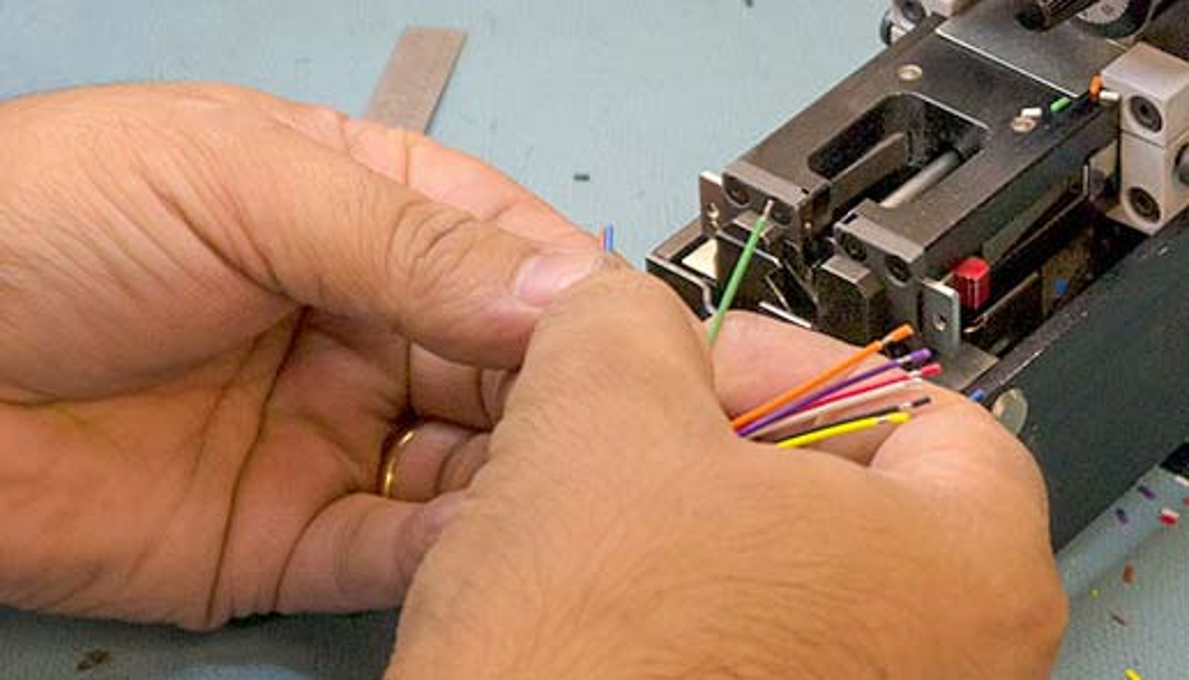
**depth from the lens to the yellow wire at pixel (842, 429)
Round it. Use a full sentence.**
The yellow wire at pixel (842, 429) has a depth from the camera of 50 cm.

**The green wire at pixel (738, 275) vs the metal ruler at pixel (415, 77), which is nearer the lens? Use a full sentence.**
From the camera's viewpoint, the closer of the green wire at pixel (738, 275) and the metal ruler at pixel (415, 77) is the green wire.

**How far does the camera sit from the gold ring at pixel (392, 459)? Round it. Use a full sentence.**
The photo places the gold ring at pixel (392, 459) at a depth of 59 cm.

